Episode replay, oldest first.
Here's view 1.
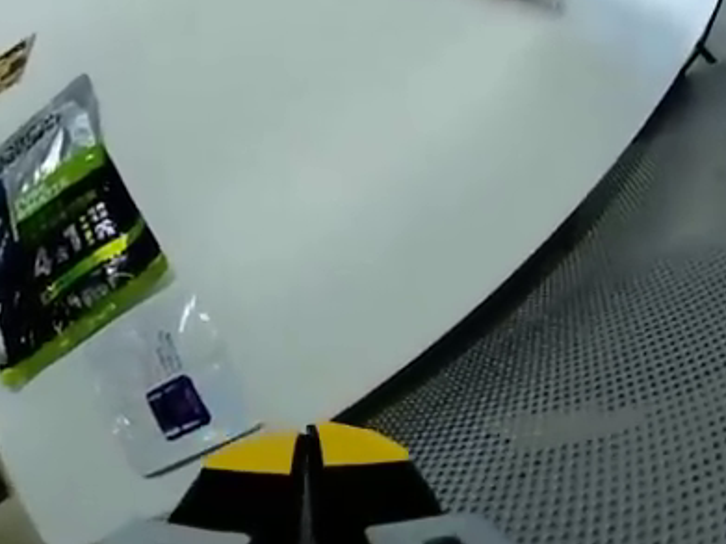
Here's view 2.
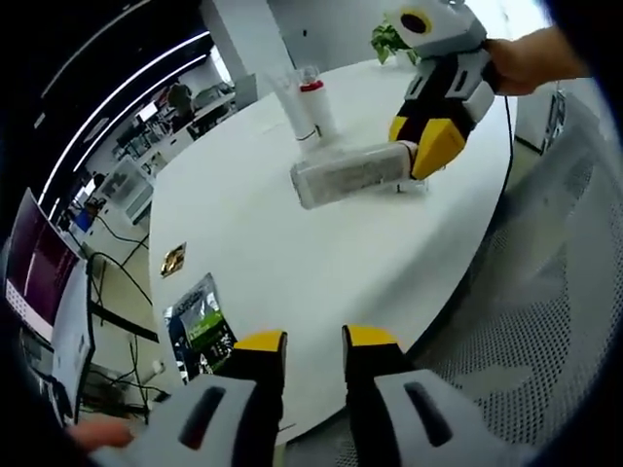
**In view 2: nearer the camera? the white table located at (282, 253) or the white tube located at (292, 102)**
the white table

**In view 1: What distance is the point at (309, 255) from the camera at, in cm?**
15.9 cm

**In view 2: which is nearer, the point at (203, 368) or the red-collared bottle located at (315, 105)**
the point at (203, 368)

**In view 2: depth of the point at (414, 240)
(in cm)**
21.5 cm

